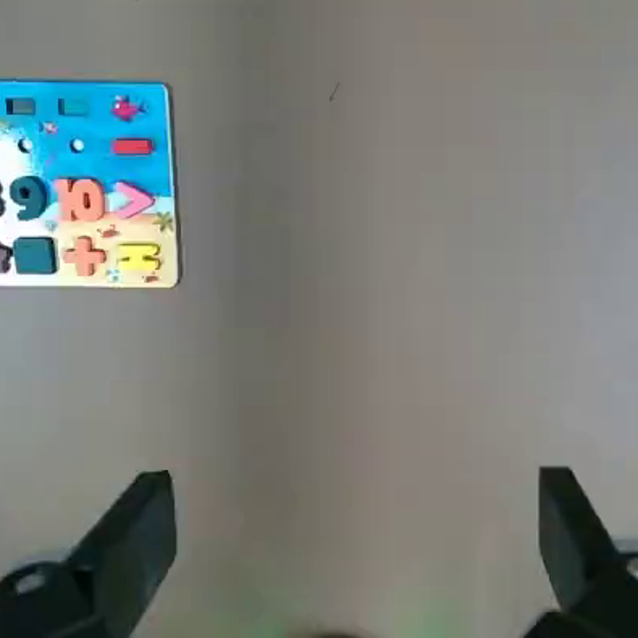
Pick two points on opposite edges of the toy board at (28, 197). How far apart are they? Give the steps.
Real size ≈ 17.8 cm
Opposite edges: (28, 81), (28, 285)
Size in the image = 285 - 81 = 204 px
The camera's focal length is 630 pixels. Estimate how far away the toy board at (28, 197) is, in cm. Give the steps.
Depth = focal length × real size / size in the image = 630 × 17.8 / 204 = 55.0 cm
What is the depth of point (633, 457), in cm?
59.3
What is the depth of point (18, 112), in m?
0.528
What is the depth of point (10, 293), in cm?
56.2
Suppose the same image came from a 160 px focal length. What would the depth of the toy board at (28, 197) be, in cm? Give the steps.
Depth = focal length × real size / size in the image = 160 × 17.8 / 204 = 14.0 cm
